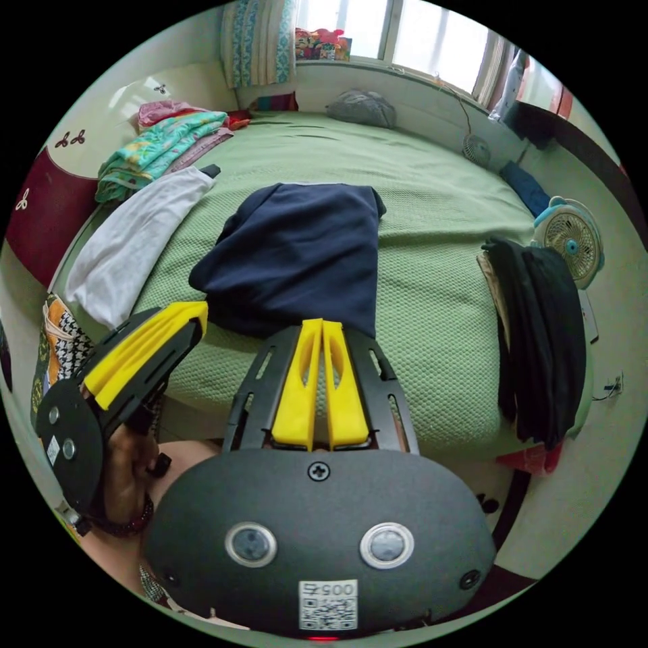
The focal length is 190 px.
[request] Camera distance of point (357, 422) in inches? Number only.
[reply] 2.5
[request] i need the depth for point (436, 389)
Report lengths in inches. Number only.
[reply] 8.3
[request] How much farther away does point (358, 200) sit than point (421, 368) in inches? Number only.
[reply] 1.4
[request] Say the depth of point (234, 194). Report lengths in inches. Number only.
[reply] 12.0
